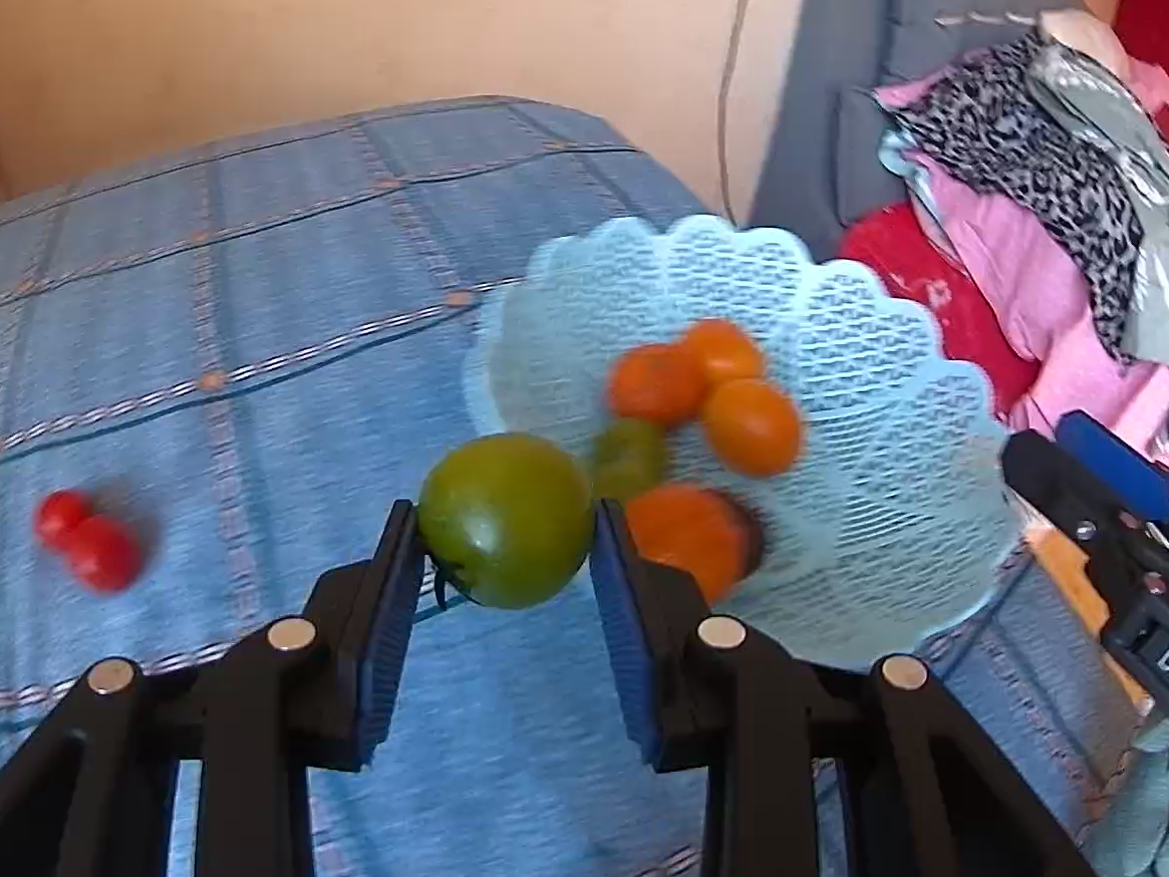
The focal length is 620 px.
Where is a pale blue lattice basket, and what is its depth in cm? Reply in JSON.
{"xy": [894, 527], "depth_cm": 20.7}
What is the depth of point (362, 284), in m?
0.318
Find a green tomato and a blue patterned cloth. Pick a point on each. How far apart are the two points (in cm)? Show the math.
Green tomato: pixel (504, 509), depth ≈ 10.8 cm
Blue patterned cloth: pixel (225, 336), depth ≈ 28.6 cm
Difference in the image plane ≈ 14.5 cm
Depth difference = 28.6 - 10.8 = 17.8 cm
Straight-line distance = sqrt(difference in the image plane^2 + depth difference^2) = sqrt(14.5^2 + 17.8^2) = 23.0 cm
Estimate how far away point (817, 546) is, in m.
0.215
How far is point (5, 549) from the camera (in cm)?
19.0
